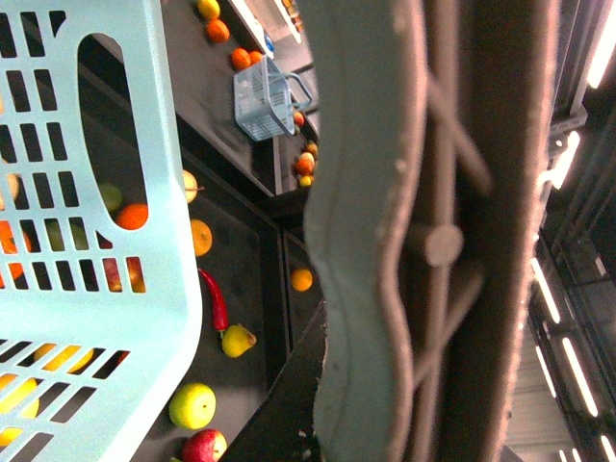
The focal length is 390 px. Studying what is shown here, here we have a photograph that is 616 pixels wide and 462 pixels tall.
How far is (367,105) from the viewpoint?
0.240 ft

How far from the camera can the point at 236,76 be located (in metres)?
1.359

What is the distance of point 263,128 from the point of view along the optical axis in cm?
134.2

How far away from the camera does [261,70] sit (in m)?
1.285

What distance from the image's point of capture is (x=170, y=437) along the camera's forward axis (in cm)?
68.8
